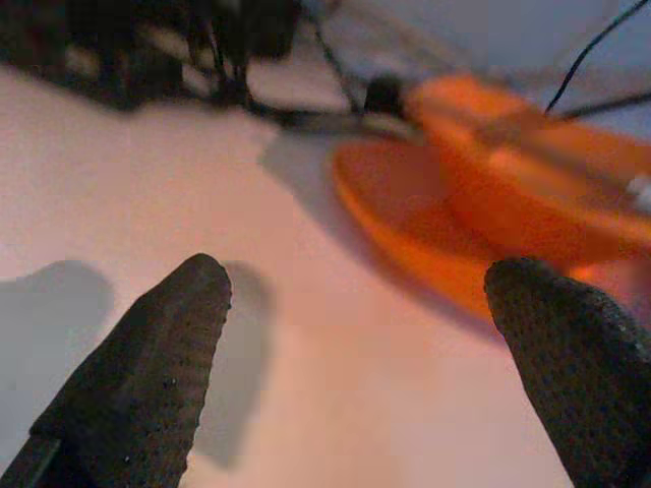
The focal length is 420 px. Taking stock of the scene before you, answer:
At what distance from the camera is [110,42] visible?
267 mm

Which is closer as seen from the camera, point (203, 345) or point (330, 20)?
point (203, 345)

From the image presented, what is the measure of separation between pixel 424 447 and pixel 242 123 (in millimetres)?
260

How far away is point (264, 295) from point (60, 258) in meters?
0.09

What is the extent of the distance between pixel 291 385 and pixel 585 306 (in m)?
0.10

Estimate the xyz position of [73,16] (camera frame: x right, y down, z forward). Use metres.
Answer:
(-0.152, -0.134, 0.245)

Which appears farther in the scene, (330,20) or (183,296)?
(330,20)

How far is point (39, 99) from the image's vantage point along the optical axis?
27.7 centimetres

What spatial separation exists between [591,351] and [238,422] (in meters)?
0.10

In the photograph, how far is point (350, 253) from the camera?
21.5cm

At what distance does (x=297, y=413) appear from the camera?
137 mm

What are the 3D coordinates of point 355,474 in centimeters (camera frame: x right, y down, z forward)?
(0.8, 7.0, 12.4)

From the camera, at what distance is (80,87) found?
0.26m

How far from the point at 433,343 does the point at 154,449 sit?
0.13m

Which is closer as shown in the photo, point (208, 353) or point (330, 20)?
point (208, 353)

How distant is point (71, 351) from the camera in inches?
5.46

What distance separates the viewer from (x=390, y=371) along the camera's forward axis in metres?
0.16

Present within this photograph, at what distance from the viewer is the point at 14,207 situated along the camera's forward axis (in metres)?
0.19

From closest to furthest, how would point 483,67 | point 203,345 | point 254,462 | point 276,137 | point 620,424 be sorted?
point 620,424 → point 203,345 → point 254,462 → point 276,137 → point 483,67

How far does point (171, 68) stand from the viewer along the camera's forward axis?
0.30m

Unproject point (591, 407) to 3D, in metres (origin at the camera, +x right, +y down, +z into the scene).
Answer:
(0.041, 0.026, 0.064)

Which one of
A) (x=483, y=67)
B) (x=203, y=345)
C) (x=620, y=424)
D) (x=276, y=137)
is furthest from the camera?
(x=483, y=67)

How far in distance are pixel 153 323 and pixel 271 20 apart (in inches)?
16.67
